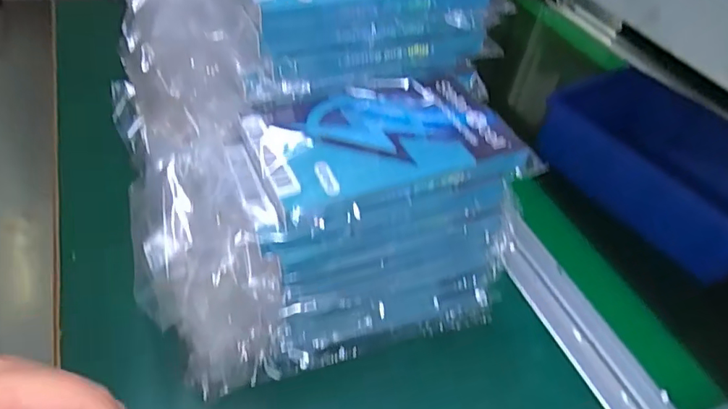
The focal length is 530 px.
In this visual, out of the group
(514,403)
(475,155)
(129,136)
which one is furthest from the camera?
(129,136)

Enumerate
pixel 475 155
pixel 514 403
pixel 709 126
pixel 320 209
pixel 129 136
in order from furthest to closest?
pixel 709 126, pixel 129 136, pixel 514 403, pixel 475 155, pixel 320 209

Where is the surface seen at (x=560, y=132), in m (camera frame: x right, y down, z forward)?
(0.173, -0.064, 0.468)

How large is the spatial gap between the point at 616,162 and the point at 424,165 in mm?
248

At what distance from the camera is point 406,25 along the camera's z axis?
0.291 metres

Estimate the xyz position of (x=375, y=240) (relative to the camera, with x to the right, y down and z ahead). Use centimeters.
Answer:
(0.6, 1.8, 26.7)

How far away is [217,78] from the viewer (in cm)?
27.2

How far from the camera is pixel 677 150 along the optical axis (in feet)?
1.574

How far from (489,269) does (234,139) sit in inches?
6.68

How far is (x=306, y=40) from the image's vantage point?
0.266 metres

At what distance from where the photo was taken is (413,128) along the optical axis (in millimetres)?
280

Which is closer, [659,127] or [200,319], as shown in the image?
[200,319]

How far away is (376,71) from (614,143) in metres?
0.244

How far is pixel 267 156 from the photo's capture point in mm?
254

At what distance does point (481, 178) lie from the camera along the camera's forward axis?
0.269 metres

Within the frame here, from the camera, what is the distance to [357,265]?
0.886ft

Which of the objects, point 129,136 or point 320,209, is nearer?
point 320,209

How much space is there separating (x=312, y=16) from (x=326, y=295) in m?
0.141

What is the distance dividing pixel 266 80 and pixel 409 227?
0.107 metres

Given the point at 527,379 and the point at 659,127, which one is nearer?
the point at 527,379

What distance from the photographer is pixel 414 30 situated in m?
0.295

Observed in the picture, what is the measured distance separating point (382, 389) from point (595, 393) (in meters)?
0.135

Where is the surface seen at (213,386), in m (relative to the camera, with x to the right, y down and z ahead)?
(-0.085, 0.103, 0.300)
